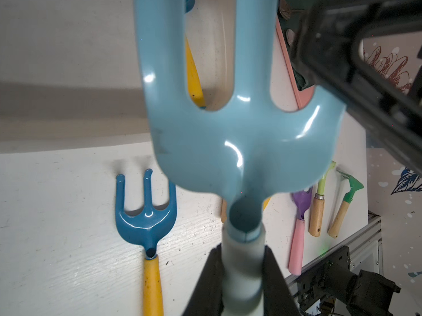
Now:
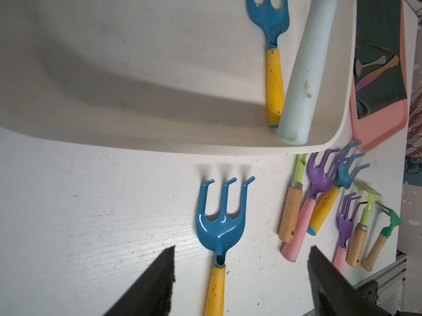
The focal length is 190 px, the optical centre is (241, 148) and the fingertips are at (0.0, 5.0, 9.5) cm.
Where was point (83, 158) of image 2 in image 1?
out of view
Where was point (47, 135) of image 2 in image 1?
out of view
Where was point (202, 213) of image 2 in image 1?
[121, 209]
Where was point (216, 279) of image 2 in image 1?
[148, 271]
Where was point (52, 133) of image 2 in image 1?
out of view
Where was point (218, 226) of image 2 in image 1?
[144, 219]
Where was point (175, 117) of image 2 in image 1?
[67, 116]
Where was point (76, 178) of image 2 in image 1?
out of view
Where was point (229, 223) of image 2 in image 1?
[157, 215]
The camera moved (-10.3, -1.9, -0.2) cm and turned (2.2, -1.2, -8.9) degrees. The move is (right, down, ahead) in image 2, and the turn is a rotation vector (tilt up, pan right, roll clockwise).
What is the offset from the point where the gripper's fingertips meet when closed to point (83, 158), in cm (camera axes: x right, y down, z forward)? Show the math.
Same point in image 1: out of view, so can't triangulate
Depth by eye: about 17.5 cm
Right of the camera = (x - centre x) * depth / focal length = (83 - 241) * 17.5 / 190 = -14.6 cm
Down from the camera = (y - centre y) * depth / focal length = (158 - 148) * 17.5 / 190 = 0.9 cm
From the fingertips = (right, down, depth) - fingertips = (-14.6, 0.9, 17.5) - (0.0, 5.0, 9.5) = (-14.6, -4.1, 8.0) cm
Between the fingers? no
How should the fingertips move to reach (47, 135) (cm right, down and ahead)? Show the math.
Same point in image 1: out of view, so can't triangulate
Depth by eye: about 10.4 cm
Right of the camera = (x - centre x) * depth / focal length = (47 - 241) * 10.4 / 190 = -10.6 cm
Down from the camera = (y - centre y) * depth / focal length = (135 - 148) * 10.4 / 190 = -0.7 cm
From the fingertips = (right, down, depth) - fingertips = (-10.6, -0.7, 10.4) - (0.0, 5.0, 9.5) = (-10.6, -5.7, 0.9) cm
Between the fingers? no
